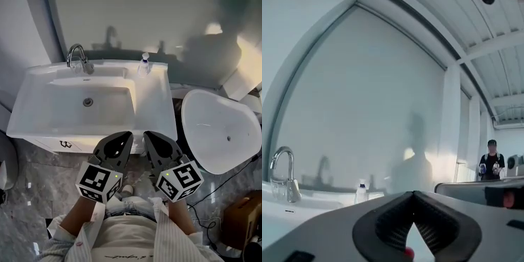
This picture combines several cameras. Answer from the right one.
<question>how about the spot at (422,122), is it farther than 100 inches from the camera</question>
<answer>no</answer>
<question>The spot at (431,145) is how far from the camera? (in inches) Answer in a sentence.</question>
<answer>Its depth is about 44.0 inches.</answer>
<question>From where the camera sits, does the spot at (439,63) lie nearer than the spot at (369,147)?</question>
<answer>no</answer>
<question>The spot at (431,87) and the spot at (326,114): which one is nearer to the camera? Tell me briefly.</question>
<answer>The spot at (326,114), I think.</answer>
